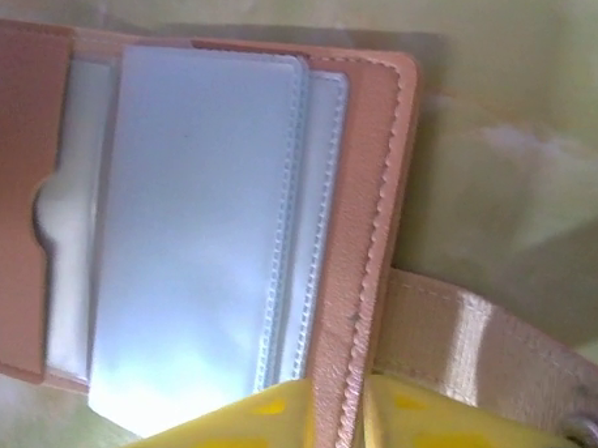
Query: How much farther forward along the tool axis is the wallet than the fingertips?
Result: 0.039m
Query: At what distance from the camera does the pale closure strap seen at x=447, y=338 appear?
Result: 0.095m
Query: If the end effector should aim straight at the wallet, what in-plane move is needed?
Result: 0.044m left, then 0.017m up
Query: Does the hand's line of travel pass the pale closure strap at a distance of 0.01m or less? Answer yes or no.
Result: No
